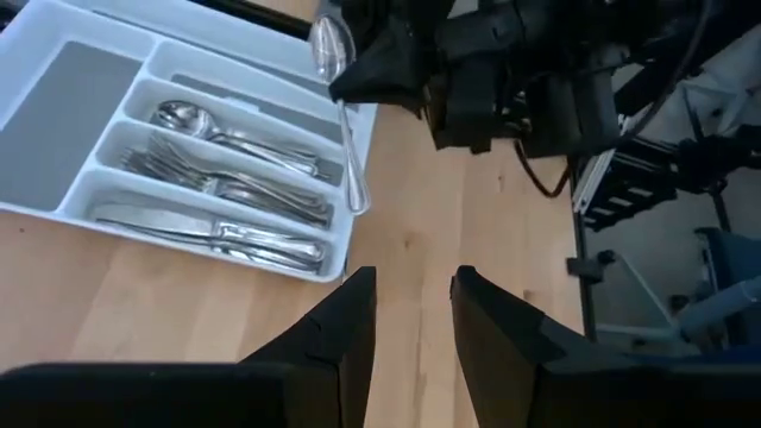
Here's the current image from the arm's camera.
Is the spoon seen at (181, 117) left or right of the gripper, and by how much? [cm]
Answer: Left 23.4 centimetres
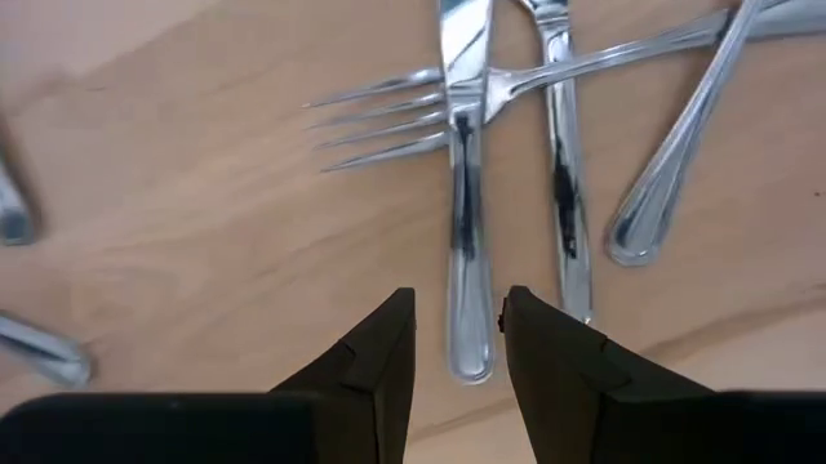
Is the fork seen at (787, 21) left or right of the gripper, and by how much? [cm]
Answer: Right 11.6 centimetres
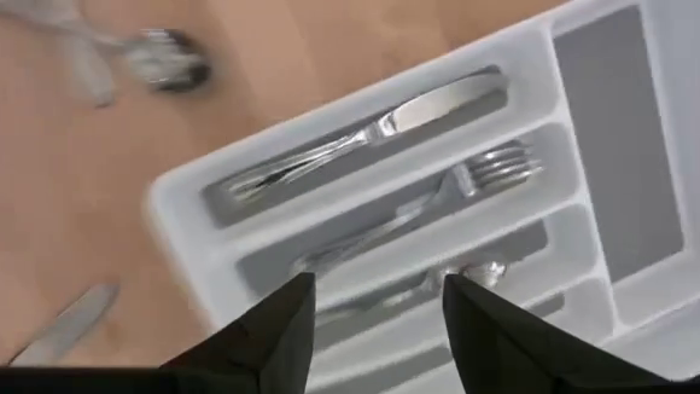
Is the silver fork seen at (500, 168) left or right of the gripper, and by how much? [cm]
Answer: Right 10.2 centimetres
